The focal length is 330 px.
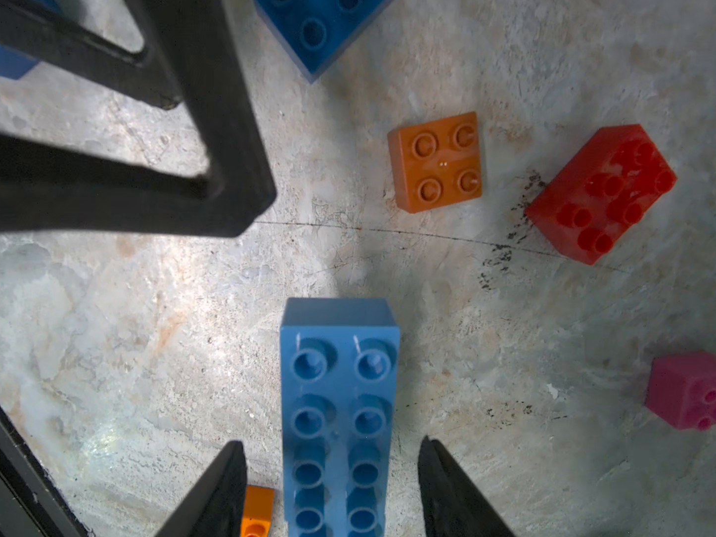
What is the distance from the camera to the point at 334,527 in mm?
113

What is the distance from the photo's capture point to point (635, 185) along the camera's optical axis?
154 millimetres

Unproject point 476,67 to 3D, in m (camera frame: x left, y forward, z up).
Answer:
(-0.049, 0.148, 0.079)

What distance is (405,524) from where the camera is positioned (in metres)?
0.220

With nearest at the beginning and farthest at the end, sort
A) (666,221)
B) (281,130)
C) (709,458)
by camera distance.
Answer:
(281,130)
(666,221)
(709,458)

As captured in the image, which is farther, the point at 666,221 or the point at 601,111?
the point at 666,221

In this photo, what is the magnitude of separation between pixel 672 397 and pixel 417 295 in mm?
155

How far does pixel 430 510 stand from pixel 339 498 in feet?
0.108

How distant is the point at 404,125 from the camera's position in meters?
0.149

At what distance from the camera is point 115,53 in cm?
8.5

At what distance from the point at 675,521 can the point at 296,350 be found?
1.070ft

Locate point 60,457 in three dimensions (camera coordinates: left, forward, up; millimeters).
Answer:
(163, 165, -96)

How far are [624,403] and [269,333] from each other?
0.216 meters

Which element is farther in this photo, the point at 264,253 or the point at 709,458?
the point at 709,458

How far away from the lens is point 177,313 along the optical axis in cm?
15.4

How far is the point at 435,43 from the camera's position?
0.465ft

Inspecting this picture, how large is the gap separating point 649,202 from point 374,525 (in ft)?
0.550

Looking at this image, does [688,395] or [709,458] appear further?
[709,458]

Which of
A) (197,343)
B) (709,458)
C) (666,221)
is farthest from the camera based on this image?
(709,458)

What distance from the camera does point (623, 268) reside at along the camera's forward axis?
7.51 inches

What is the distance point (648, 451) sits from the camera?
23.5 centimetres

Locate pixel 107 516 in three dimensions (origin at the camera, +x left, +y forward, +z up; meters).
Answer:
(0.148, 0.180, -0.136)

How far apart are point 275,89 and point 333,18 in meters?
0.033
